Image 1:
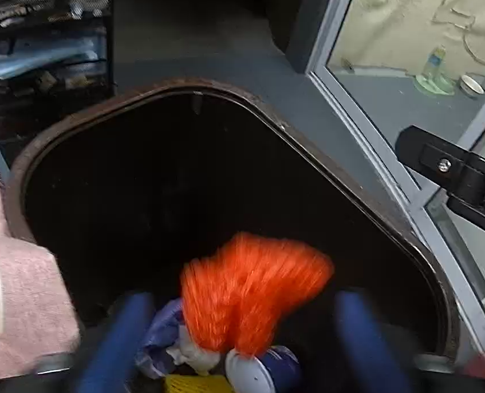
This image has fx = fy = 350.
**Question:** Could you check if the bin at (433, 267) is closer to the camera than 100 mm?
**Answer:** No.

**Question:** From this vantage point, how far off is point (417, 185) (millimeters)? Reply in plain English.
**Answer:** That's 1117 mm.

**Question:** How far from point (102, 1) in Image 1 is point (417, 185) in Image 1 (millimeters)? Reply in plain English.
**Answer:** Around 1090 mm.

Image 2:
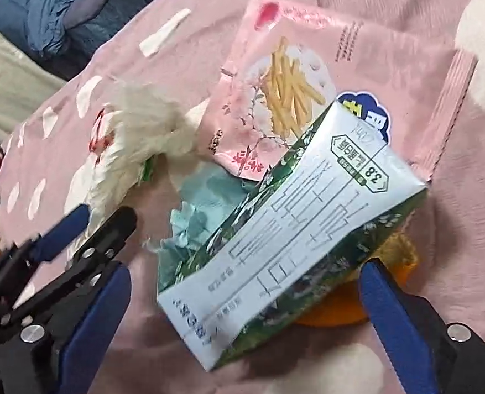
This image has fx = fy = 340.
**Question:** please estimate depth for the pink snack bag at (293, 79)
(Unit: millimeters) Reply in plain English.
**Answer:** Looks like 166 mm.

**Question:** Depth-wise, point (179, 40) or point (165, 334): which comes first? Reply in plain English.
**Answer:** It looks like point (165, 334) is nearer.

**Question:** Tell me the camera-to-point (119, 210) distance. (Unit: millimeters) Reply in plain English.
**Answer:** It's roughly 207 mm from the lens.

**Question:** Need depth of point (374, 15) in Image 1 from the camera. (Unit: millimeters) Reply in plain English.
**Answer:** Around 1354 mm.

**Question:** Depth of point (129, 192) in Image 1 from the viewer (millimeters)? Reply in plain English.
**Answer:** The depth is 320 mm.

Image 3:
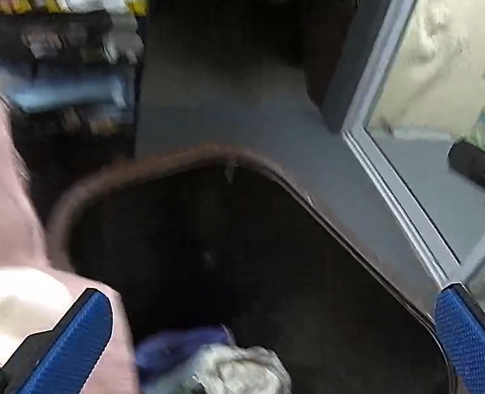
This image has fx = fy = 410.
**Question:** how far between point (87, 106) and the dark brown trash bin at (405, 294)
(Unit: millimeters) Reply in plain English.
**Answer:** It comes to 603 mm.

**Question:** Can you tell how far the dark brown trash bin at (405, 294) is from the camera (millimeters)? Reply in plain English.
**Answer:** It's about 284 mm away.

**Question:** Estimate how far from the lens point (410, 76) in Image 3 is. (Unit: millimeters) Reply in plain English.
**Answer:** 1502 mm from the camera.

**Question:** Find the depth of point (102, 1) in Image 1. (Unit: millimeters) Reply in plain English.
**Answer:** Point (102, 1) in Image 1 sits about 480 mm away.

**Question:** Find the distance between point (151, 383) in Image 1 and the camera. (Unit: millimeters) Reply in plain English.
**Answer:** It's 386 mm away.

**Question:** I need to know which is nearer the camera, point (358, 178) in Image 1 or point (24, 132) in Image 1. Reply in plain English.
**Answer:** The closer one is point (24, 132) in Image 1.

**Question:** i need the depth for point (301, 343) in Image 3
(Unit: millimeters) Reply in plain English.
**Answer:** Its depth is about 403 mm.

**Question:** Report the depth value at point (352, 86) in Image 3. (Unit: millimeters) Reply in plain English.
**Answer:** Roughly 1556 mm.

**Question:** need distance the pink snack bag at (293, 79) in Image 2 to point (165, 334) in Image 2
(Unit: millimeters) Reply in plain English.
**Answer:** Somewhere around 161 mm.

